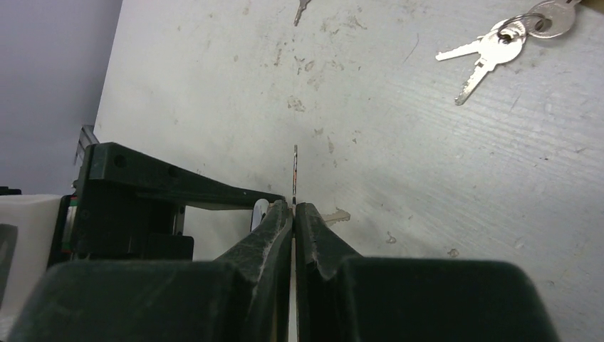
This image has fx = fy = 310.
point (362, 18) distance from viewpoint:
21.9 cm.
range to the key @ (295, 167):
25.2 cm.
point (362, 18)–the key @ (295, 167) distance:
12.1 cm.
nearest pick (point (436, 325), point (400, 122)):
Point (436, 325).
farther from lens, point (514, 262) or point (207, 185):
Point (207, 185).
